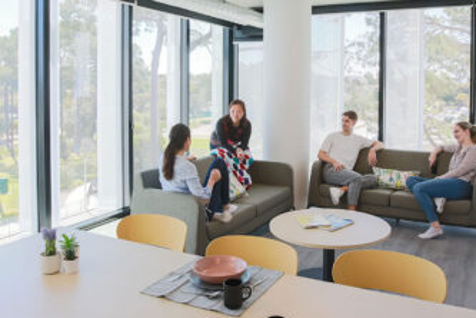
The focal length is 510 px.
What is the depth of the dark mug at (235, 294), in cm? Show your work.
Opposite edges: (236, 278), (236, 309)
True size ~ 10.9 cm
Apparent size = 309 - 278 = 31 px
Distance = focal length * true size / apparent size = 510 * 10.9 / 31 = 179.3 cm
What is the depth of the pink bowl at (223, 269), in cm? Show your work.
Opposite edges: (193, 268), (246, 268)
True size ~ 22.0 cm
Apparent size = 246 - 193 = 53 px
Distance = focal length * true size / apparent size = 510 * 22.0 / 53 = 211.7 cm
